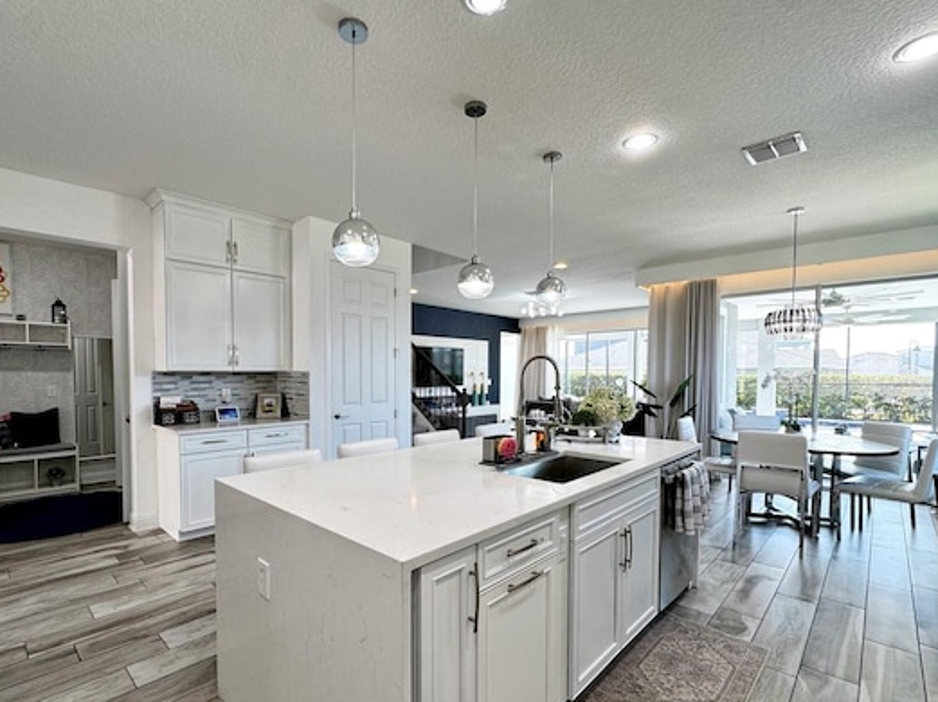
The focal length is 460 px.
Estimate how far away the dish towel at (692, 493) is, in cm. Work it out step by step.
Opposite edges: (693, 461), (691, 533)
Actual size ≈ 38.2 cm
Apparent size = √((693 − 691)² + (533 − 461)²) = 72 px
Depth = focal length × actual size ÷ apparent size = 460 × 38.2 ÷ 72 = 244.1 cm
